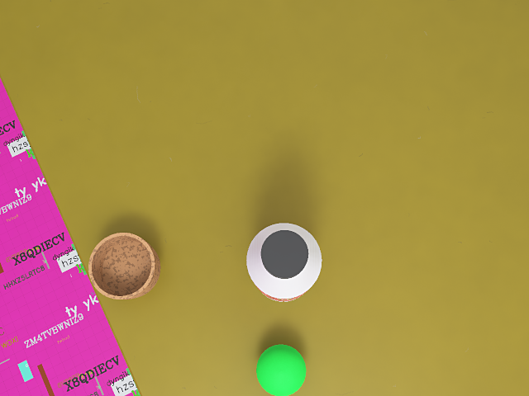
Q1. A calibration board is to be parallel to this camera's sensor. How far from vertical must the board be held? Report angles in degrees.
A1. 78

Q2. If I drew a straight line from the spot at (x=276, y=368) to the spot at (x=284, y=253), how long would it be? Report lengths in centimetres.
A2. 12.3

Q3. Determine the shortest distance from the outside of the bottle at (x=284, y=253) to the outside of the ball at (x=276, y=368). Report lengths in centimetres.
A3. 3.5

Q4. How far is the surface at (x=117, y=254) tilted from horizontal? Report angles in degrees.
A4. 0

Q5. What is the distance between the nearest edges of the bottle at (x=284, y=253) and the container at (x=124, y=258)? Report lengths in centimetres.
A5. 7.8

